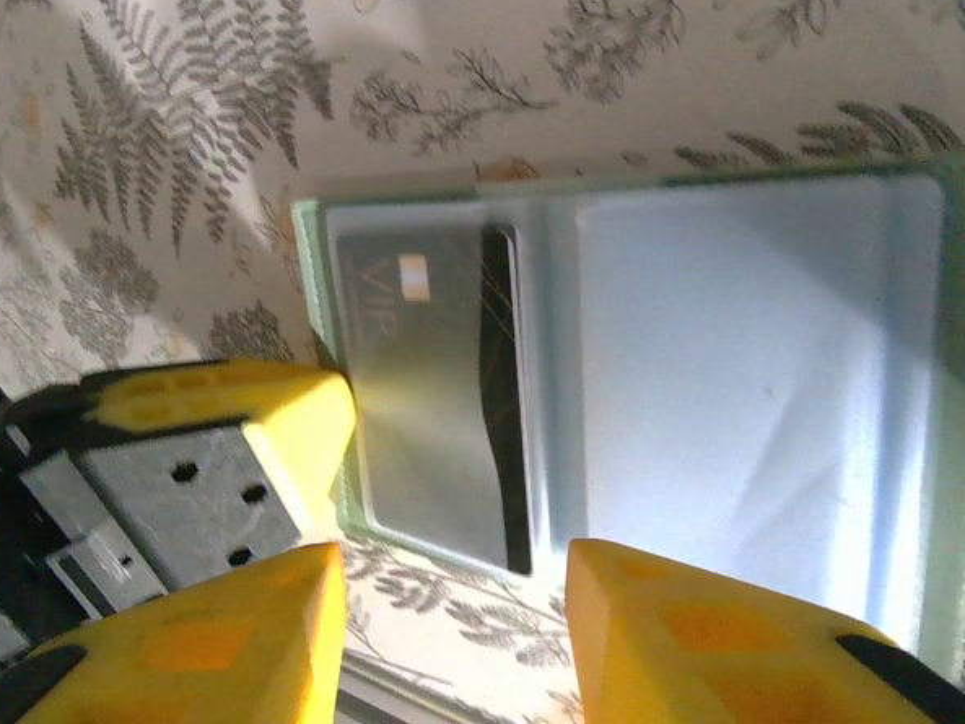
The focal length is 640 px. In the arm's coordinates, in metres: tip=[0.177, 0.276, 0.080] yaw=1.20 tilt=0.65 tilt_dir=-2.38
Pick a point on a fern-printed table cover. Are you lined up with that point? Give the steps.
Fern-printed table cover: pixel (135, 101)
Going straight down, the gripper lands at: (602, 454)
Gap right in the picture ≈ -0.174 m
Gap up in the picture ≈ 0.095 m
Picture right, in the arm's axes = (cos(yaw), sin(yaw)) = (cos(1.20), sin(1.20)) = (0.362, 0.932)
Picture up, in the arm's axes = (-sin(yaw), cos(yaw)) = (-0.932, 0.362)
Move = gap right · picture right + gap up · picture up = -0.174 · (0.362, 0.932) + 0.095 · (-0.932, 0.362) = (-0.152, -0.128) m
New position = tip + move = (0.177, 0.276) + (-0.152, -0.128) = (0.025, 0.148) m
Length of the move = √((-0.152)² + (-0.128)²) = 0.199 m
Lined up (within 0.02 m)? 0.199 ≥ 0.02, so no
